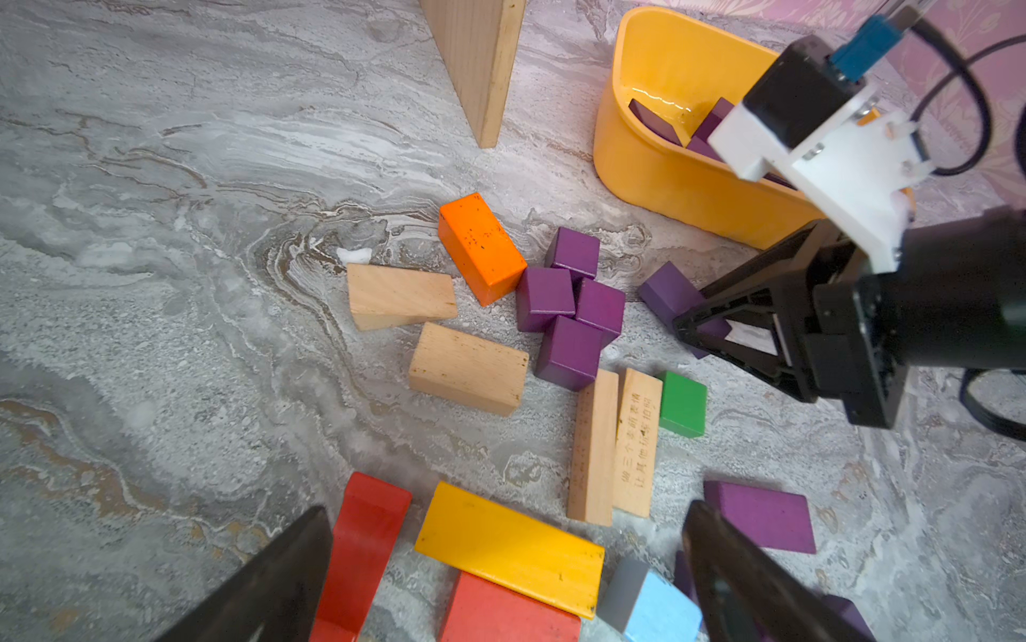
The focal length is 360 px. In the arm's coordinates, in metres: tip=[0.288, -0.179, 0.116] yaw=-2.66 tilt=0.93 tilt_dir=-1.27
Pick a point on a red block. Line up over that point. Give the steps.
Red block: pixel (363, 550)
Going straight down, the gripper lands at: (466, 510)
Gap right in the image ≈ -0.045 m
Gap up in the image ≈ -0.015 m
Image right, in the arm's axes = (cos(yaw), sin(yaw)) = (cos(-2.66), sin(-2.66)) = (-0.886, -0.463)
Image up, in the arm's axes = (-sin(yaw), cos(yaw)) = (0.463, -0.886)
Move = gap right * image right + gap up * image up = -0.045 * (-0.886, -0.463) + (-0.015) * (0.463, -0.886) = (0.033, 0.034) m
Goal = tip + move = (0.288, -0.179) + (0.033, 0.034) = (0.321, -0.145) m
Distance to move = sqrt(0.033^2 + 0.034^2) = 0.047 m
Lined up to begin with (within 0.02 m)? 0.047 >= 0.02, so no
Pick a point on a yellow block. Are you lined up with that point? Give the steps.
Yellow block: pixel (511, 548)
Going straight down, the gripper lands at: (466, 510)
Gap right in the image ≈ 0.023 m
Gap up in the image ≈ -0.015 m
Image right, in the arm's axes = (cos(yaw), sin(yaw)) = (cos(-2.66), sin(-2.66)) = (-0.886, -0.463)
Image up, in the arm's axes = (-sin(yaw), cos(yaw)) = (0.463, -0.886)
Move = gap right * image right + gap up * image up = 0.023 * (-0.886, -0.463) + (-0.015) * (0.463, -0.886) = (-0.027, 0.003) m
Goal = tip + move = (0.288, -0.179) + (-0.027, 0.003) = (0.261, -0.176) m
Distance to move = sqrt((-0.027)^2 + 0.003^2) = 0.027 m
Lined up (within 0.02 m)? 0.027 >= 0.02, so no
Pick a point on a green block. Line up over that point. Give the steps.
Green block: pixel (683, 403)
Going straight down, the gripper lands at: (466, 510)
Gap right in the image ≈ 0.133 m
Gap up in the image ≈ 0.054 m
Image right, in the arm's axes = (cos(yaw), sin(yaw)) = (cos(-2.66), sin(-2.66)) = (-0.886, -0.463)
Image up, in the arm's axes = (-sin(yaw), cos(yaw)) = (0.463, -0.886)
Move = gap right * image right + gap up * image up = 0.133 * (-0.886, -0.463) + 0.054 * (0.463, -0.886) = (-0.093, -0.109) m
Goal = tip + move = (0.288, -0.179) + (-0.093, -0.109) = (0.195, -0.288) m
Distance to move = sqrt((-0.093)^2 + (-0.109)^2) = 0.143 m
Lined up to begin with (within 0.02 m)? 0.143 >= 0.02, so no
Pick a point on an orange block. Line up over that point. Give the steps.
Orange block: pixel (480, 247)
Going straight down, the gripper lands at: (466, 510)
Gap right in the image ≈ 0.002 m
Gap up in the image ≈ 0.135 m
Image right, in the arm's axes = (cos(yaw), sin(yaw)) = (cos(-2.66), sin(-2.66)) = (-0.886, -0.463)
Image up, in the arm's axes = (-sin(yaw), cos(yaw)) = (0.463, -0.886)
Move = gap right * image right + gap up * image up = 0.002 * (-0.886, -0.463) + 0.135 * (0.463, -0.886) = (0.061, -0.121) m
Goal = tip + move = (0.288, -0.179) + (0.061, -0.121) = (0.349, -0.300) m
Distance to move = sqrt(0.061^2 + (-0.121)^2) = 0.136 m
Lined up to begin with (within 0.02 m)? 0.136 >= 0.02, so no
